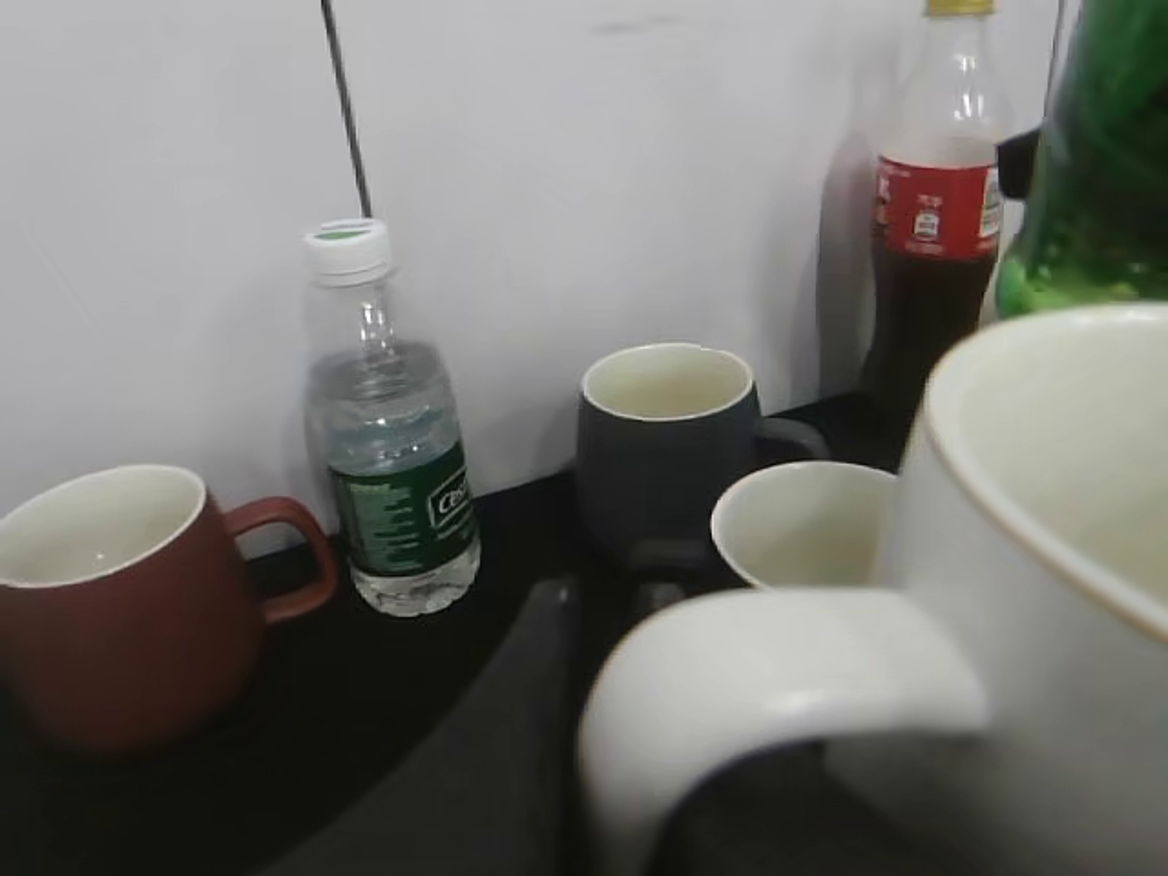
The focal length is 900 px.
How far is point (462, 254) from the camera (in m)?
0.426
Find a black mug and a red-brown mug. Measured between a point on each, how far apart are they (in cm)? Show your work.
Black mug: pixel (667, 448), depth ≈ 38.3 cm
Red-brown mug: pixel (101, 603), depth ≈ 30.8 cm
Offset in the image plane ≈ 20.6 cm
Depth offset = 38.3 - 30.8 = 7.5 cm
Distance = √(offset in the image plane² + depth offset²) = √(20.6² + 7.5²) = 21.9 cm
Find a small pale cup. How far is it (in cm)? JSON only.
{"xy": [803, 519], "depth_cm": 33.3}
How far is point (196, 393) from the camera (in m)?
0.404
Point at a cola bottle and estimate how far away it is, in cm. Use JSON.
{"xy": [929, 219], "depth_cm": 44.6}
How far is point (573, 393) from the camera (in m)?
0.478
